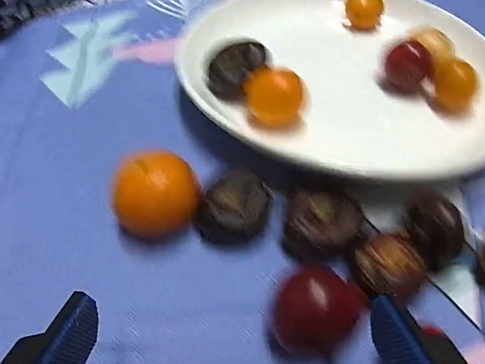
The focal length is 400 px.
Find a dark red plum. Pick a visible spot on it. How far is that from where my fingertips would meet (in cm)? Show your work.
Where the fingertips would meet: pixel (232, 296), depth ≈ 13.1 cm
Dark red plum: pixel (319, 311), depth ≈ 14.5 cm
Forward = object depth - fingertip depth = 14.5 - 13.1 = 1.4 cm
Right of the fingertips ≈ 3.4 cm
Down from the fingertips ≈ 1.1 cm
Total distance = √(forward² + right² + down²) = √(1.4² + 3.4² + 1.1²) = 3.8 cm
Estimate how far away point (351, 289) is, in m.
0.154
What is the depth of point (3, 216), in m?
0.229
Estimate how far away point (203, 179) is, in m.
0.234
